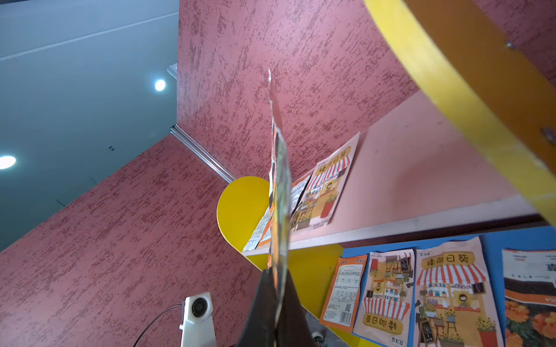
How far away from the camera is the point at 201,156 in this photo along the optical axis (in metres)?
0.931

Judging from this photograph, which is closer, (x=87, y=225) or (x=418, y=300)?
(x=418, y=300)

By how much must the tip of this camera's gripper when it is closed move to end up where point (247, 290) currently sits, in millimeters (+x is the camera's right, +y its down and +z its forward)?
(-112, 413, 705)

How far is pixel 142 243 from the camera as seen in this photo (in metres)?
0.716

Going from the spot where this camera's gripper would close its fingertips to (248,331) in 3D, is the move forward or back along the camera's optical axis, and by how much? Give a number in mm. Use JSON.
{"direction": "back", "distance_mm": 35}

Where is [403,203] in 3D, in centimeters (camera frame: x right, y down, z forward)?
(9.6, 2.3, 14.5)

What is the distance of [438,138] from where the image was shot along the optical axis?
15.8 centimetres

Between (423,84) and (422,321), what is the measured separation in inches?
15.69

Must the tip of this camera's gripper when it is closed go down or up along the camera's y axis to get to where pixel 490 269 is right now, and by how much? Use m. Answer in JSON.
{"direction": "down", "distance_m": 0.088}

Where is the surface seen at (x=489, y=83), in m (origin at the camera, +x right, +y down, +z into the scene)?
(0.090, -0.034, 0.081)

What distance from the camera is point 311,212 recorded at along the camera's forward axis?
26.8 cm

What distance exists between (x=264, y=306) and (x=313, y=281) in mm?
542

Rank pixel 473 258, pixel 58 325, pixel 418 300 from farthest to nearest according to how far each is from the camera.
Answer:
pixel 58 325 → pixel 418 300 → pixel 473 258

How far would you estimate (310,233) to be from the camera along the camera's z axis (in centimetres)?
23.8

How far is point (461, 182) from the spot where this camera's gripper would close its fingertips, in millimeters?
121

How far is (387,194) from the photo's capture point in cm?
16.7

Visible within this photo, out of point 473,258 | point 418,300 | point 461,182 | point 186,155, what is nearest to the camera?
point 461,182

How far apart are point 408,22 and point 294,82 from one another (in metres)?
0.432

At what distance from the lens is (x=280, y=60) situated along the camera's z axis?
1.545 feet

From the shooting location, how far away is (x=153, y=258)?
71.0 centimetres

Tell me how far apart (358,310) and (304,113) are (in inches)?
17.99

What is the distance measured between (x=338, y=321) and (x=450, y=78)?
20.69 inches

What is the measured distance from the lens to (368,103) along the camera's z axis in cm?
43.6

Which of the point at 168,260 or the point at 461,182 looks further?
the point at 168,260

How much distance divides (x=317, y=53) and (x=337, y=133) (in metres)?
0.189

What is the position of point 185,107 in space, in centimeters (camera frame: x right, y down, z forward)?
(-36.3, -23.7, 79.5)

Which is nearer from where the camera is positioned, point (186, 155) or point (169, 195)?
point (169, 195)
